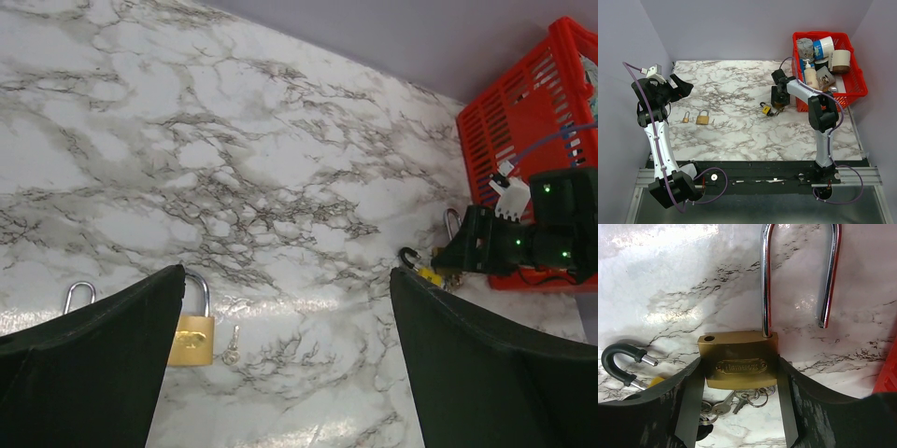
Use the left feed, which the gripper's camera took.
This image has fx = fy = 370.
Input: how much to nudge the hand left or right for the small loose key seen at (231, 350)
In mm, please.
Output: 73 mm left
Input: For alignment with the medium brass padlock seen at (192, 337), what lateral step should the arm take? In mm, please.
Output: 108 mm left
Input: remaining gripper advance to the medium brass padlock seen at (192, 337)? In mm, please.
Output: Approximately 75 mm
